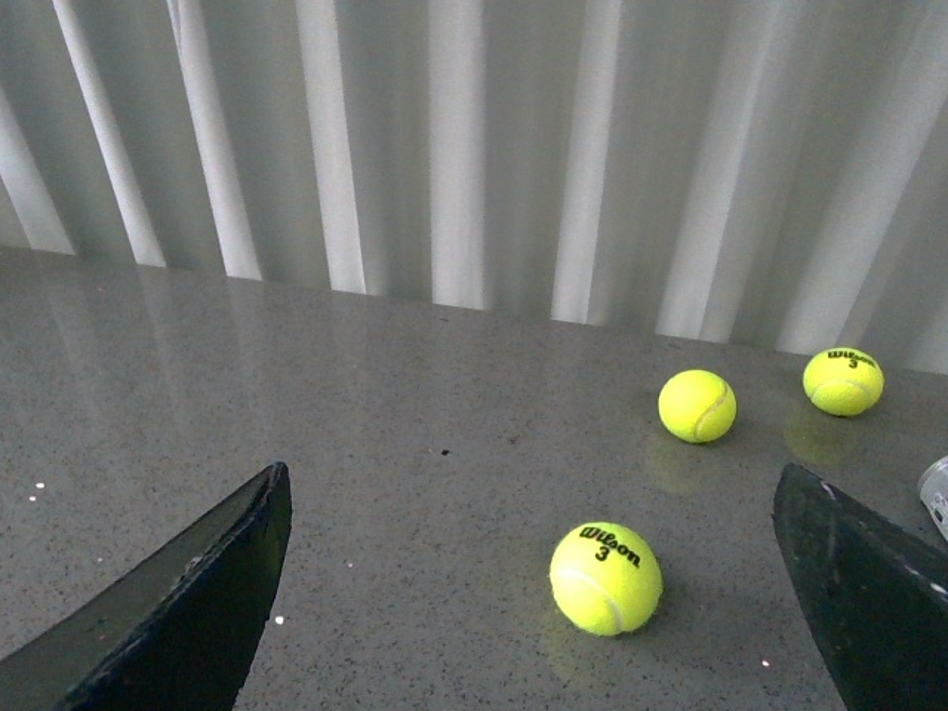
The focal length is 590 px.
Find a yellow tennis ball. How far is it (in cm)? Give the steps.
Location: (845, 381)
Endpoints: (843, 347), (843, 415)
Size in the image = 415 - 347 = 68 px
Real size ≈ 7.1 cm
Depth = focal length · real size / size in the image = 590 · 7.1 / 68 = 61.6 cm
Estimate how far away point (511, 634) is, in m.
0.375
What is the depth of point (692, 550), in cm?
43.7
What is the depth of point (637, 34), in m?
0.564
